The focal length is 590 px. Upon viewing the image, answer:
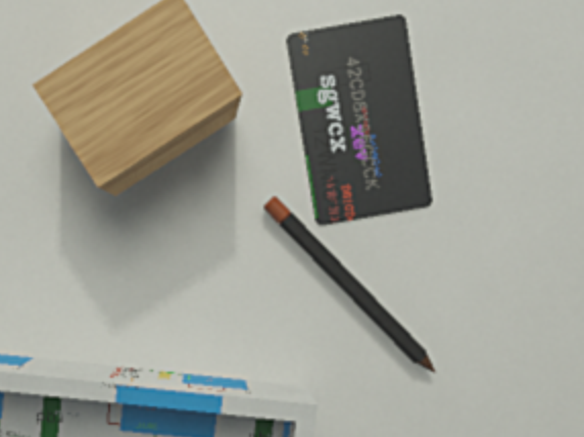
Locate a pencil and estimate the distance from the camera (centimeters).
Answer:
[348,282], 26.7 centimeters

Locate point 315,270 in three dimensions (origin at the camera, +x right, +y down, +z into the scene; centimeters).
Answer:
(1.0, 2.4, 27.3)

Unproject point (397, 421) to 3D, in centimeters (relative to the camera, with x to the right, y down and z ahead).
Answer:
(4.9, 9.5, 27.6)

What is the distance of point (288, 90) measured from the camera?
0.274 metres

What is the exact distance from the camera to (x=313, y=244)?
0.872 ft

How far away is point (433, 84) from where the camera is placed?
284mm

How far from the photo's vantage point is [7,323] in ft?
0.824

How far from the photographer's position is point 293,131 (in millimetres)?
274

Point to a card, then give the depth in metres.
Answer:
(360, 119), 0.278 metres

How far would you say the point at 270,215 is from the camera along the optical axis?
10.46 inches

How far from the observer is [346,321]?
274 millimetres

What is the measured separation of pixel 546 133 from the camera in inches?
11.46

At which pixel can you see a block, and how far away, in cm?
(141, 94), 22.0 cm
